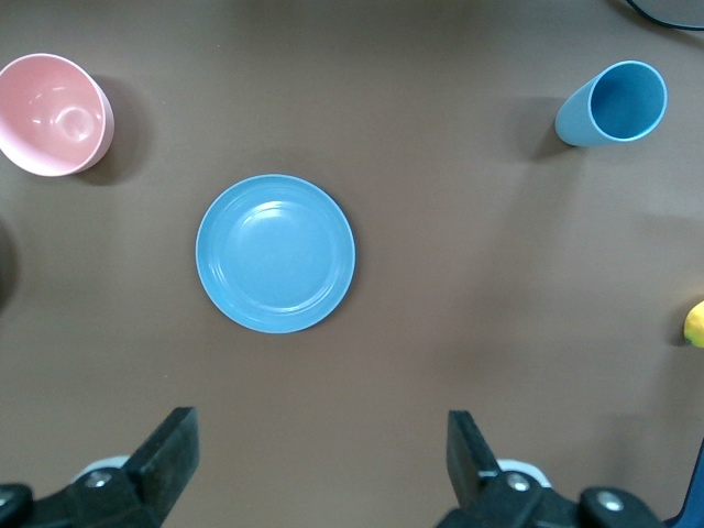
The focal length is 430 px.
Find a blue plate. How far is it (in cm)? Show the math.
Location: (275, 242)
Edge pixels: (196, 253), (354, 253)
Apparent span = 354 - 196 = 158 px
True span ~ 20.0 cm
Distance from the camera = focal length * true span / apparent span = 430 * 20.0 / 158 = 54.4 cm
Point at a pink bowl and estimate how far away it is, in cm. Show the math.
Location: (57, 121)
Edge pixels: (57, 56), (57, 175)
Apparent span = 175 - 56 = 119 px
True span ~ 13.5 cm
Distance from the camera = focal length * true span / apparent span = 430 * 13.5 / 119 = 48.8 cm
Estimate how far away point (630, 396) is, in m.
0.569
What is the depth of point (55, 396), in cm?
58.3
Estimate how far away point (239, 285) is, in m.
0.554
